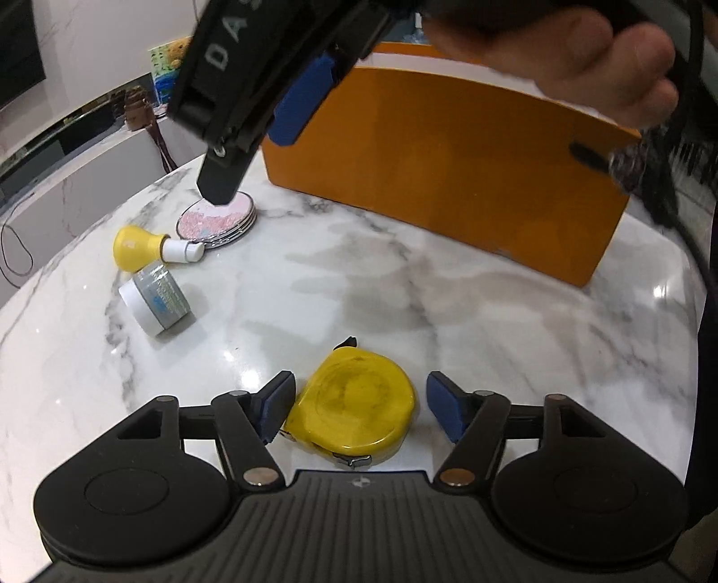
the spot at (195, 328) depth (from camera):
18 centimetres
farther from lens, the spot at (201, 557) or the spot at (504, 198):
the spot at (504, 198)
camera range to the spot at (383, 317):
18 centimetres
